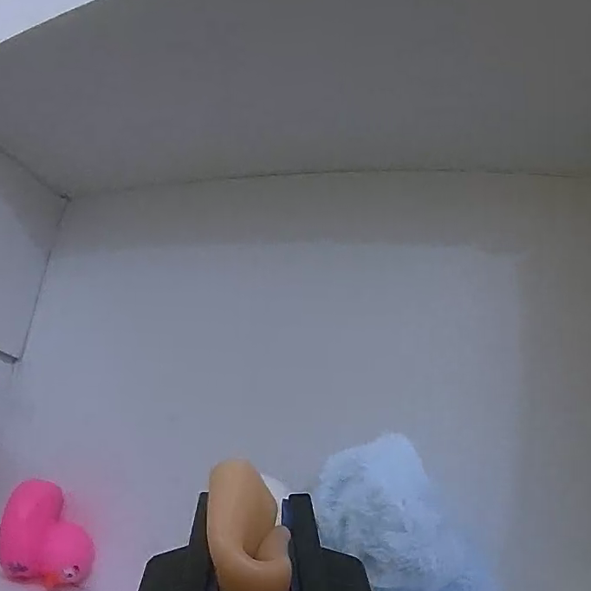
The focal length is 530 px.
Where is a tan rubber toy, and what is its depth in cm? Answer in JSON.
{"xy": [243, 539], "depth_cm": 9.3}
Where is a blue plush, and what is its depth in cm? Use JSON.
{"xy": [395, 530], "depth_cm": 14.0}
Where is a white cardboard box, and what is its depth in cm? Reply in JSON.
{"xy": [352, 62], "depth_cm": 17.3}
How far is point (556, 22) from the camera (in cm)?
12.6
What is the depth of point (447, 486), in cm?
18.5
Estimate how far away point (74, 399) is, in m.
0.26
